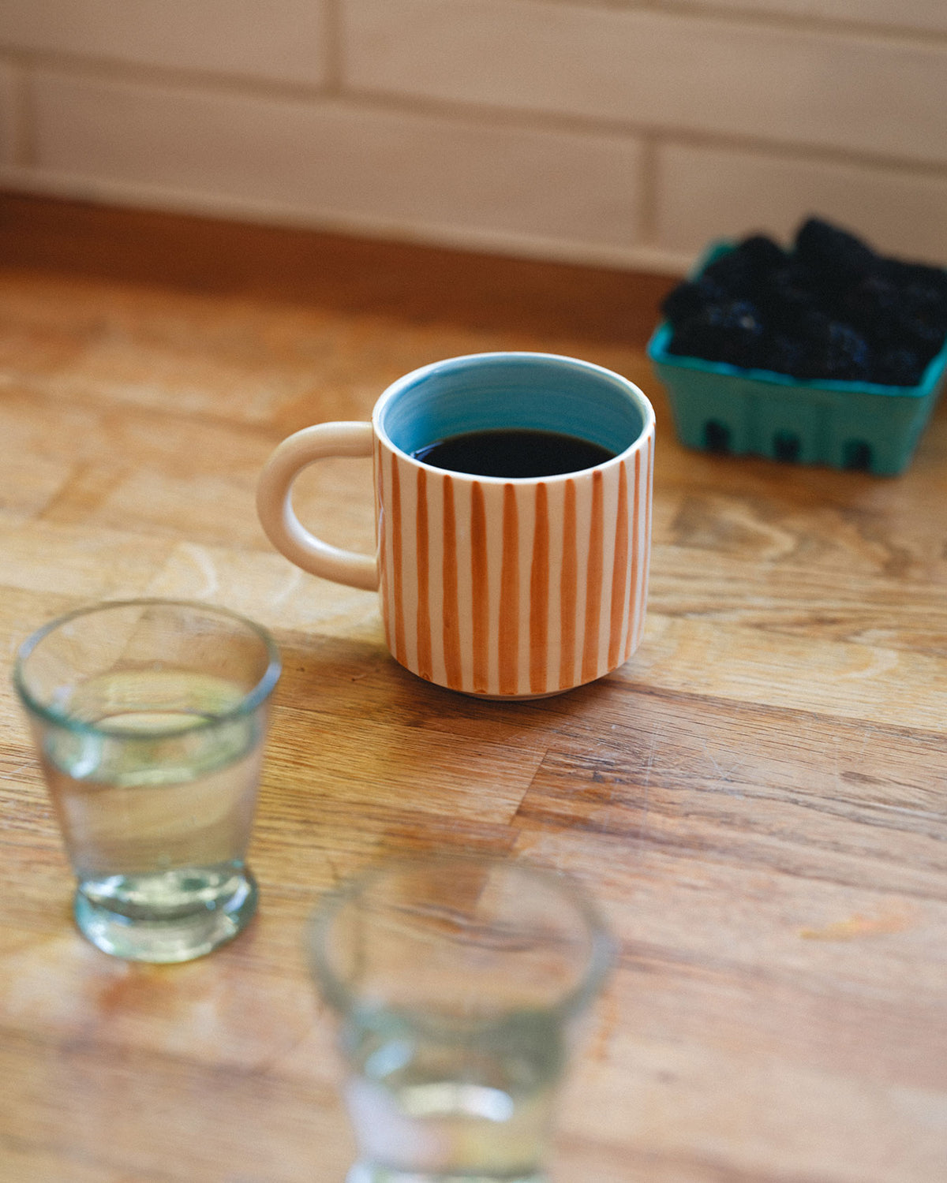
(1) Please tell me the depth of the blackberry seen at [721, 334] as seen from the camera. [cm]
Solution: 76.9
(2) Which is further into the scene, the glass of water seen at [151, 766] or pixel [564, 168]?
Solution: pixel [564, 168]
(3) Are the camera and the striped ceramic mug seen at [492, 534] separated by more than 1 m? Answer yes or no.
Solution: No.
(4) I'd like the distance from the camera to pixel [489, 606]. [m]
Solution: 0.634
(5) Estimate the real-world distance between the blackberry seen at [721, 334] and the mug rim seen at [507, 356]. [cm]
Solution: 12.3
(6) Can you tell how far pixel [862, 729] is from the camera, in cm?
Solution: 65.6
